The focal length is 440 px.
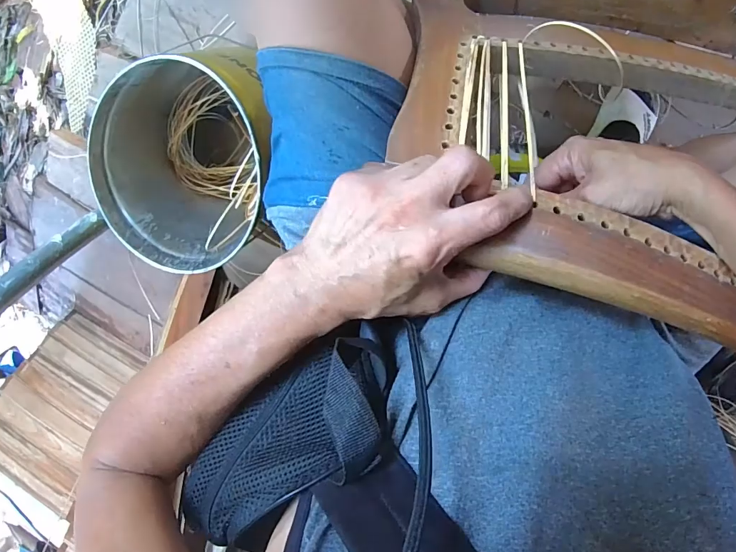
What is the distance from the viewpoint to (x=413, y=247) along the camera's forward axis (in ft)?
0.75

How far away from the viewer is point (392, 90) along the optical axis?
317 mm

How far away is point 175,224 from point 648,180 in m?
0.66

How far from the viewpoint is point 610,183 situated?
0.819 feet

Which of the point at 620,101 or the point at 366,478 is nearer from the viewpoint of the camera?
the point at 366,478

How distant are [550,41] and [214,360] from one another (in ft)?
1.21

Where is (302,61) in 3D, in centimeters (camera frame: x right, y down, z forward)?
(-5.3, -15.3, 29.0)

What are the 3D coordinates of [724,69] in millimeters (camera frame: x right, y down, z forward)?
(339, -211, 289)

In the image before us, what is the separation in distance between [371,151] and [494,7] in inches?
8.97

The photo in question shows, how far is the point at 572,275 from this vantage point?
9.63 inches

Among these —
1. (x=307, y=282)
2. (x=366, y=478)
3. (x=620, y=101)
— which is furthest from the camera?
(x=620, y=101)

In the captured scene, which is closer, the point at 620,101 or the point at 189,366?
the point at 189,366

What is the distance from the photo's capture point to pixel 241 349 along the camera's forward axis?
0.870 ft

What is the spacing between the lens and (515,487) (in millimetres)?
191

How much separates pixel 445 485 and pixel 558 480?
0.06 meters

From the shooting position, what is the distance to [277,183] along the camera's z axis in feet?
1.29

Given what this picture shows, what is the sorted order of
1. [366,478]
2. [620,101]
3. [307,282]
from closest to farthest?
[366,478] → [307,282] → [620,101]

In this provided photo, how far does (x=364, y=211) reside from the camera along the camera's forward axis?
236mm

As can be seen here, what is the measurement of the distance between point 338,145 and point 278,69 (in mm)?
78

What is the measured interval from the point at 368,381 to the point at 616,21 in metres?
0.43

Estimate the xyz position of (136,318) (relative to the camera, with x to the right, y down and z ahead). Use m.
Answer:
(-0.675, 0.119, 1.136)

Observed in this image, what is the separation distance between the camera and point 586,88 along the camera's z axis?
653 mm
